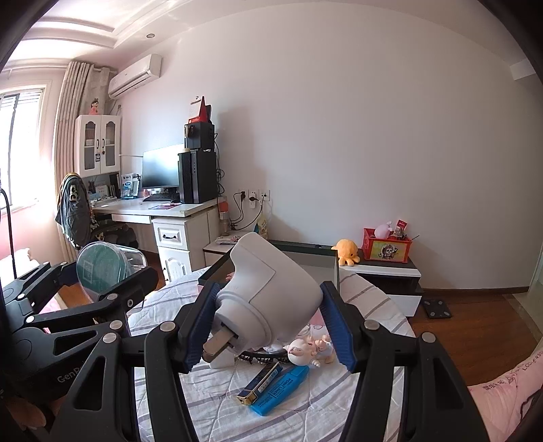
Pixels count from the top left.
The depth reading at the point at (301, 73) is 1243 millimetres.
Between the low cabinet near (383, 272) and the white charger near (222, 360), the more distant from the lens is the low cabinet.
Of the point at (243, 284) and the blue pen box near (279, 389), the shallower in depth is the point at (243, 284).
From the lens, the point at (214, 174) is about 1541 millimetres away.
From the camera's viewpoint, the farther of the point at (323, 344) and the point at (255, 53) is the point at (255, 53).
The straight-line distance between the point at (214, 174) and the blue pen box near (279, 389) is 1535 millimetres.
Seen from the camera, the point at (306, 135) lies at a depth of 1387 millimetres.
